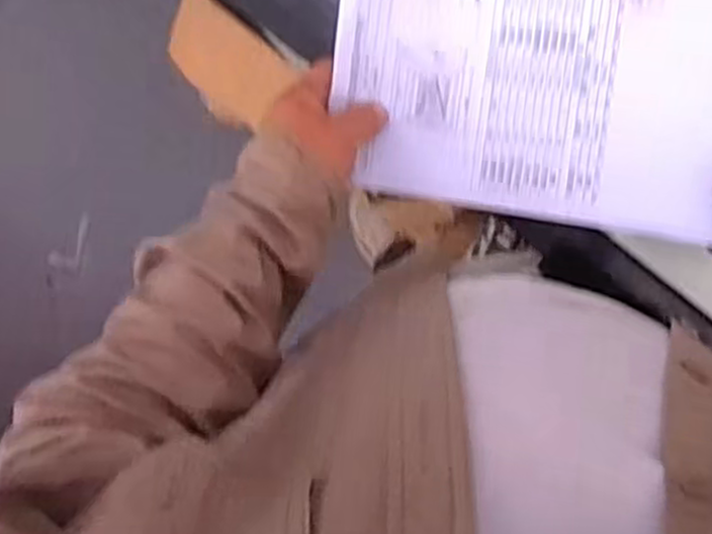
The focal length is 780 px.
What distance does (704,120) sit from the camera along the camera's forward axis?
49.4cm

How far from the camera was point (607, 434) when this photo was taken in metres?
0.33

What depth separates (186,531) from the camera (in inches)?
11.55

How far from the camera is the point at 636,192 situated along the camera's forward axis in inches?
20.05

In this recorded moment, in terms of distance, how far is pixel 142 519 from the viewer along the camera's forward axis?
0.30 metres

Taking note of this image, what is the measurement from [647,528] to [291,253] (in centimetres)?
27.4

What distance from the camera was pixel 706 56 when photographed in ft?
1.62

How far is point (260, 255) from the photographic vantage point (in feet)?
1.56

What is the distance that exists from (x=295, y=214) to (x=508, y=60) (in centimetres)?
18.9

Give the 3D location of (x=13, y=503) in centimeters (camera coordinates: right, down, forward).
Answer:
(-13.5, 9.4, 33.3)

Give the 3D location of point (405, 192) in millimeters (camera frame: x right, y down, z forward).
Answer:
(37, -53, 554)

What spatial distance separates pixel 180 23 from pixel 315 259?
3.380ft

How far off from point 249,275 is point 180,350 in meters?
0.06

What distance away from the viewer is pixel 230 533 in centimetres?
28.8

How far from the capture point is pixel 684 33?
0.50 meters

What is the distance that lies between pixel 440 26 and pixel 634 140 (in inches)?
6.14

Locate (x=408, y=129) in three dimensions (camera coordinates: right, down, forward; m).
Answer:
(0.039, -0.098, 0.551)
